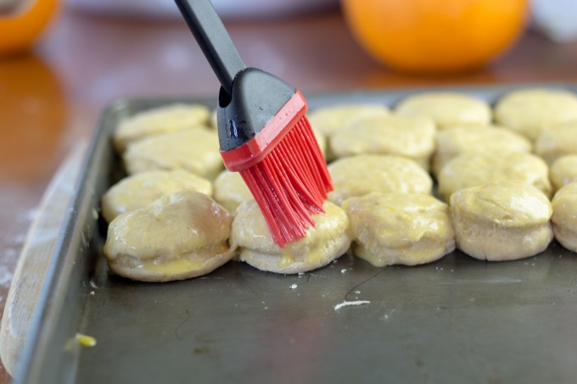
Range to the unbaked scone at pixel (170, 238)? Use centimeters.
It's roughly 41.8 centimeters from the lens.
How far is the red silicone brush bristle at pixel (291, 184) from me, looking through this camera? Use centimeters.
Approximately 41.2 centimeters.
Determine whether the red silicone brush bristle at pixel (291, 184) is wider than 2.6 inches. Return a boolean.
False
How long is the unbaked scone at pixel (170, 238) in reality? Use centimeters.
Probably 5.2 centimeters.
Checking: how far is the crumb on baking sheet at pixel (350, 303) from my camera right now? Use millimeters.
Roughly 400 millimeters.
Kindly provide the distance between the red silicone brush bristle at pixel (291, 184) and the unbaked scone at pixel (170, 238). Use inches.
About 2.1 inches apart.
